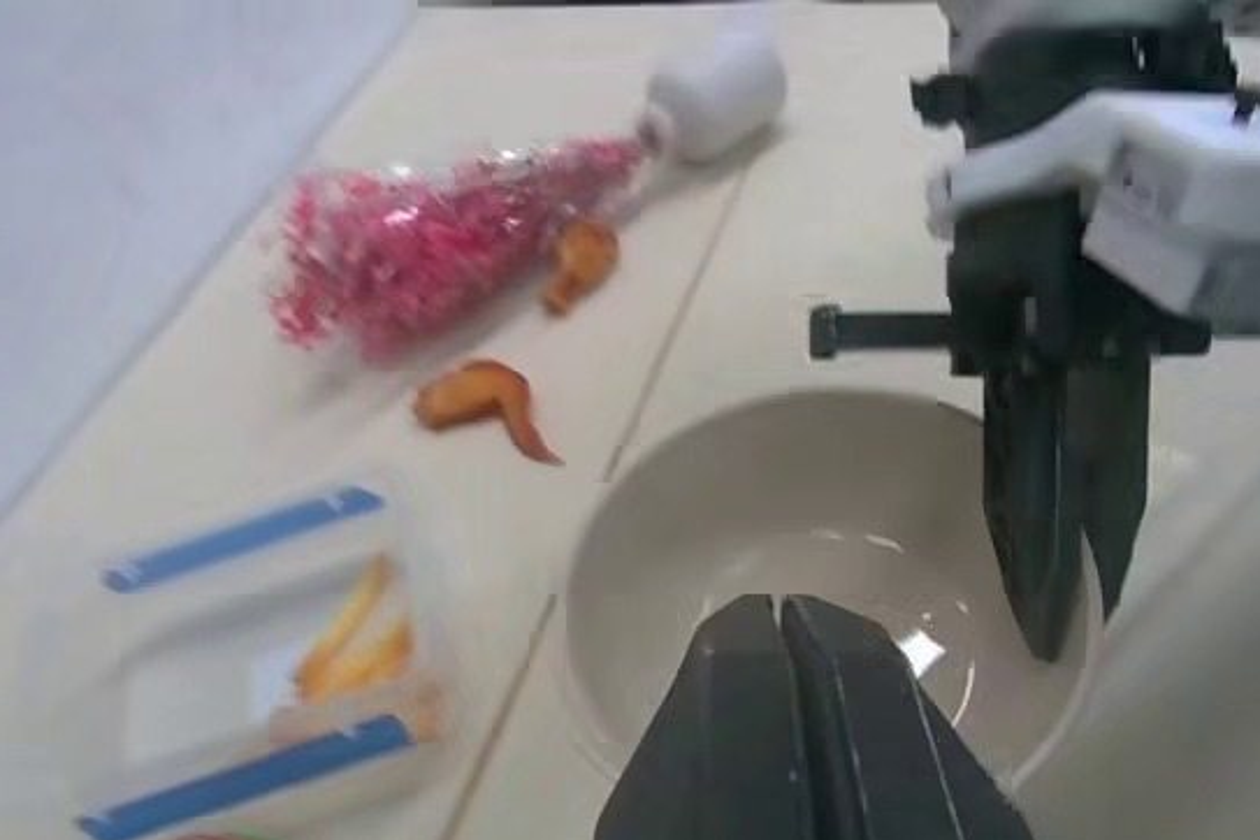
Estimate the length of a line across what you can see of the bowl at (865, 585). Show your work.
Actual size ≈ 12.1 cm
Endpoints: (570, 577), (1099, 592)
Size in the image = √((1099 - 570)² + (592 - 577)²) = 529 px
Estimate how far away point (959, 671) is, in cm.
22.1
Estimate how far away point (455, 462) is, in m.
0.50
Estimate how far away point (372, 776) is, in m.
0.38
